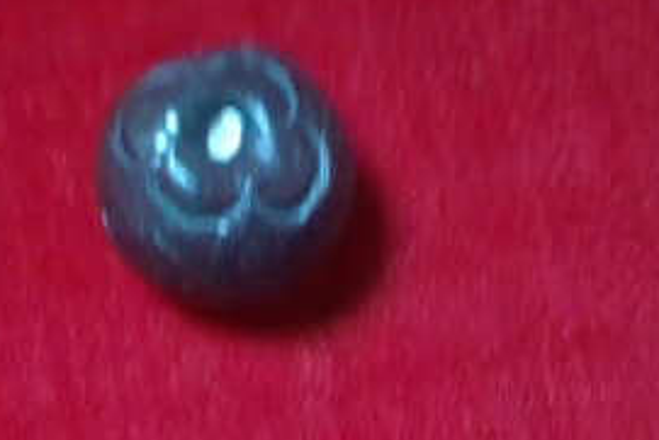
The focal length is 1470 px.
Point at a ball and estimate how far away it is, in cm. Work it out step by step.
Pixel: (227, 178)
Edges: (138, 79), (311, 273)
Size in the image = √((311 - 138)² + (273 - 79)²) = 260 px
Physical size ≈ 5.7 cm
Depth = focal length × physical size / size in the image = 1470 × 5.7 / 260 = 32.2 cm
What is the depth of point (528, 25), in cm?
37.8
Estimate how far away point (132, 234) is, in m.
0.326
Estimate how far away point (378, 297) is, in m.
0.364
